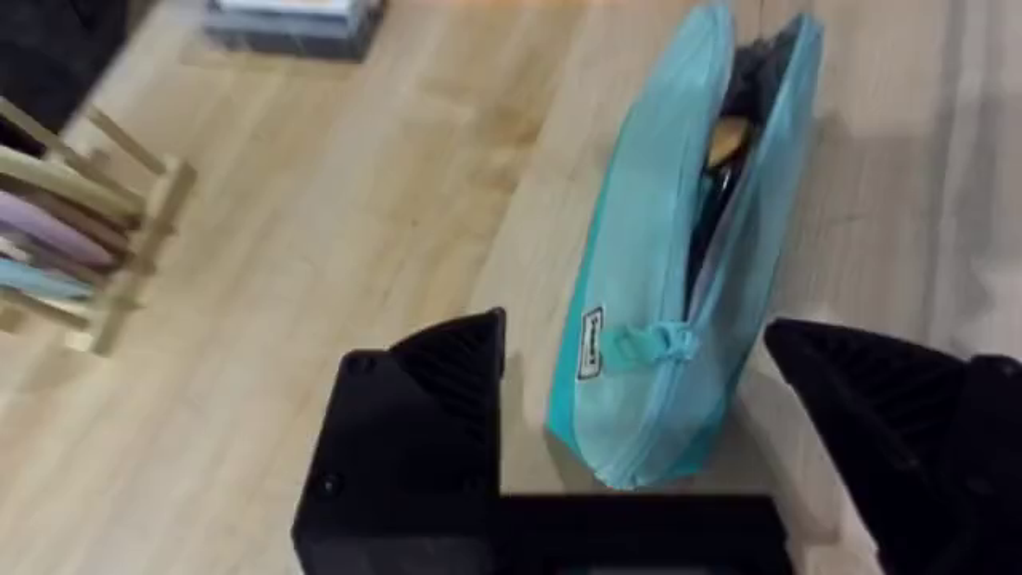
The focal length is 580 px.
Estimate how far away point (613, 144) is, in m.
0.352
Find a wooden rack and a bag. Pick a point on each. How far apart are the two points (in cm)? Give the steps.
Wooden rack: at (146, 256), depth ≈ 34.8 cm
Bag: at (655, 273), depth ≈ 22.8 cm
Gap across the image ≈ 27.5 cm
Depth gap = 34.8 - 22.8 = 12.0 cm
Straight-line distance = √(gap across the image² + depth gap²) = √(27.5² + 12.0²) = 30.0 cm
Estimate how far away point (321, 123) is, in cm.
38.2
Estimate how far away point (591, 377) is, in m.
0.248
